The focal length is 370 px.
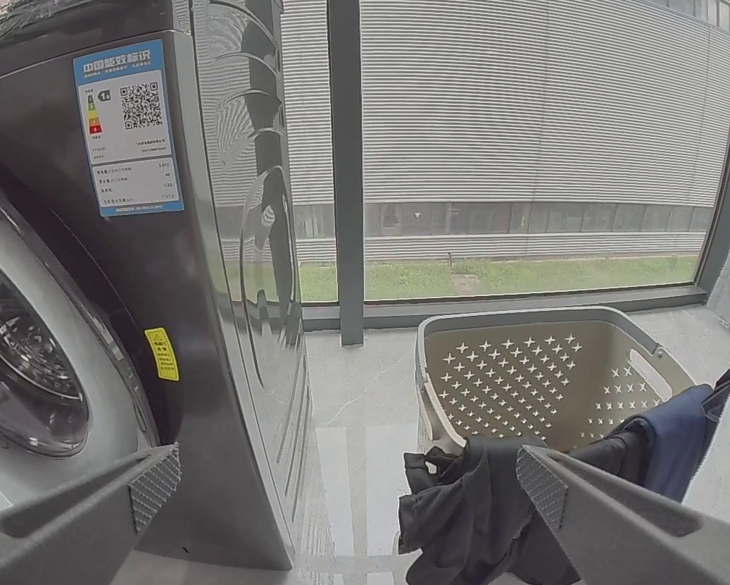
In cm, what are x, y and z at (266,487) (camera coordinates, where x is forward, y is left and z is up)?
(38.4, 10.9, -22.3)

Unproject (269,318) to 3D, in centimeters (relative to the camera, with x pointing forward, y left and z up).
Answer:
(42.1, 11.1, -3.1)

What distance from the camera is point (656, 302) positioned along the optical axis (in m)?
1.191

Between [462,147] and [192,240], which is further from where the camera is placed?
[462,147]

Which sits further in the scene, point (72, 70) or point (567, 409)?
point (567, 409)

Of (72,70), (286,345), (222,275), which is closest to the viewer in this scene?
(72,70)

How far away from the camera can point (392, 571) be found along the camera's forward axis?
0.523 metres

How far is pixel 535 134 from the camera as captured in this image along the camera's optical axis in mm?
956

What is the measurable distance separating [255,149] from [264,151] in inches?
1.57

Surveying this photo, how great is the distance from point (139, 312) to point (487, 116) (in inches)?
38.72

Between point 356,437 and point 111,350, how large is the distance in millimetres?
642

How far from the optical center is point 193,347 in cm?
27.2

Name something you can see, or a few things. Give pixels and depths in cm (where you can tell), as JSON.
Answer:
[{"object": "machine", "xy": [226, 190], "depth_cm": 27.2}, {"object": "basket", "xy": [543, 366], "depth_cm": 61.6}, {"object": "black garment", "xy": [467, 521], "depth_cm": 33.7}, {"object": "blue garment", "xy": [686, 430]}]

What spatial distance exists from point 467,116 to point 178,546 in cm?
114.2

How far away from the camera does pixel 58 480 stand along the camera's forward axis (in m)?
0.341

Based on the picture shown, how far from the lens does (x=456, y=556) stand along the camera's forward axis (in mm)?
343

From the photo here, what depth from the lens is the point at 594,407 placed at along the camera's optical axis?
608mm

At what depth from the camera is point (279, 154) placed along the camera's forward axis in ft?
1.556
